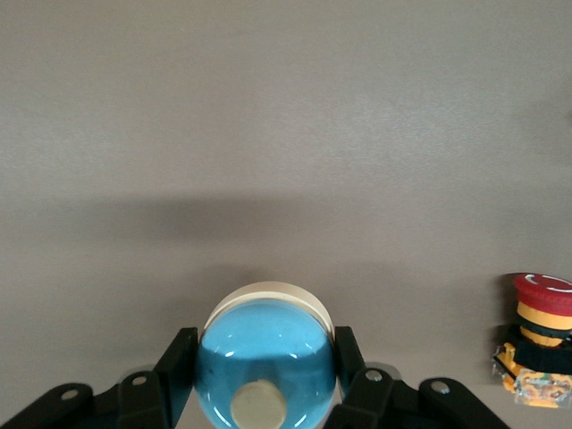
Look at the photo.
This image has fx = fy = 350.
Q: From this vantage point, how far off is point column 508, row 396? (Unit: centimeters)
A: 23.6 cm.
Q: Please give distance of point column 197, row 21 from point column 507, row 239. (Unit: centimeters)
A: Somewhere around 24.4 cm.
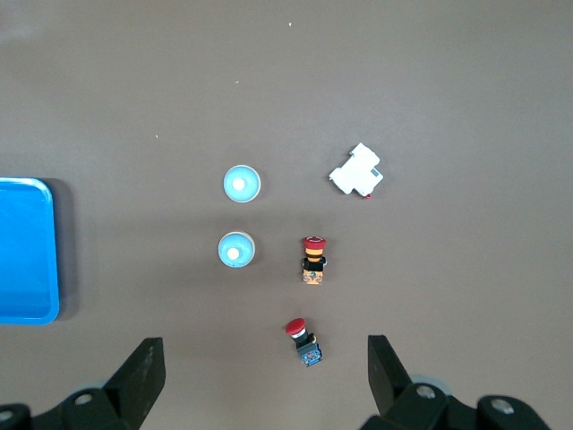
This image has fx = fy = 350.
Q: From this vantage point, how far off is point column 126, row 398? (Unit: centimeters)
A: 11.5 cm.
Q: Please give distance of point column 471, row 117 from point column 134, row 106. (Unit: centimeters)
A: Somewhere around 57.2 cm.
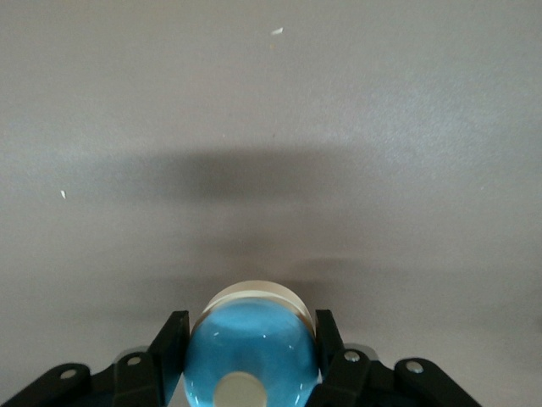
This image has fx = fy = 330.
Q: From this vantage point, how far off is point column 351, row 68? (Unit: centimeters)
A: 17.5 cm.
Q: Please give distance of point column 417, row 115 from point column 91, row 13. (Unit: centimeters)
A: Somewhere around 19.6 cm.
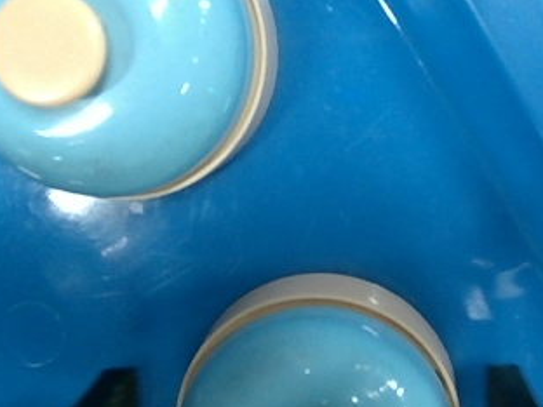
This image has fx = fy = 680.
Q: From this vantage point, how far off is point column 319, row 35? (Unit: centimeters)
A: 14.8 cm.
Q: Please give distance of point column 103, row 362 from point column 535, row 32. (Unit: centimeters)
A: Somewhere around 12.6 cm.
